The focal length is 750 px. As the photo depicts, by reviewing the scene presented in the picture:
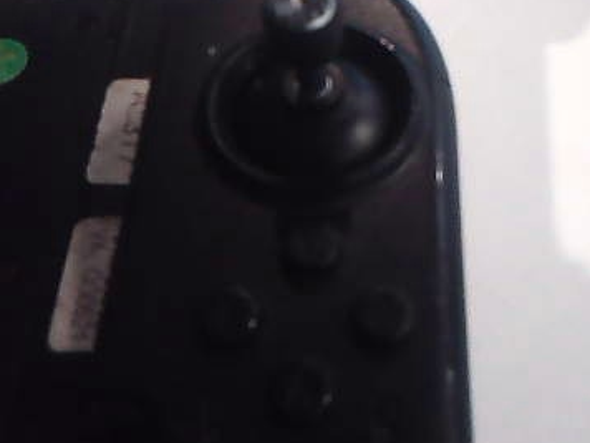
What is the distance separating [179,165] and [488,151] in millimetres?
65

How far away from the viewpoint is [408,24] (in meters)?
0.107

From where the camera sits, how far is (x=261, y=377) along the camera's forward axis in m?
0.086

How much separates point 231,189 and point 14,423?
0.039 meters

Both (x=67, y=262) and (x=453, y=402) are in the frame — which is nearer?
(x=453, y=402)

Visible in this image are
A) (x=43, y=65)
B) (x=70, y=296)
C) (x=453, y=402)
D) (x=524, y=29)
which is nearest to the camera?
(x=453, y=402)

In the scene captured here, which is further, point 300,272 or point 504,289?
point 504,289

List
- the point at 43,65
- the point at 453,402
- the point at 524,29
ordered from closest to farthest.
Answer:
the point at 453,402
the point at 43,65
the point at 524,29

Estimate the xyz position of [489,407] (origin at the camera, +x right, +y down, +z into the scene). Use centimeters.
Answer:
(3.2, 3.0, 12.1)

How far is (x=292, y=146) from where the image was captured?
0.096 m

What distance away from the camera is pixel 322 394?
83mm

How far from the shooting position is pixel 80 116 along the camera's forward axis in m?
0.119

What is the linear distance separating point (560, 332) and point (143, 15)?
8.8 cm

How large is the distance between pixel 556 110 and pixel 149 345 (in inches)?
3.62

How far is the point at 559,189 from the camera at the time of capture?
13.5 centimetres

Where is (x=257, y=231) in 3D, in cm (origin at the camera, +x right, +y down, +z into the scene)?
(-0.5, 0.1, 9.4)

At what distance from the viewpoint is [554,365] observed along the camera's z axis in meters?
0.122

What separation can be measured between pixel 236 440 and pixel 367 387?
0.015 m

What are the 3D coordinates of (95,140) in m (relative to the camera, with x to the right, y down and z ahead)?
(-0.030, -0.012, 0.117)

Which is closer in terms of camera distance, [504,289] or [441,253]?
[441,253]

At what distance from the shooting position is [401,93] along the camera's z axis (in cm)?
10.0

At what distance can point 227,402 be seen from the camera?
0.086 metres

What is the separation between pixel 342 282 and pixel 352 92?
26mm
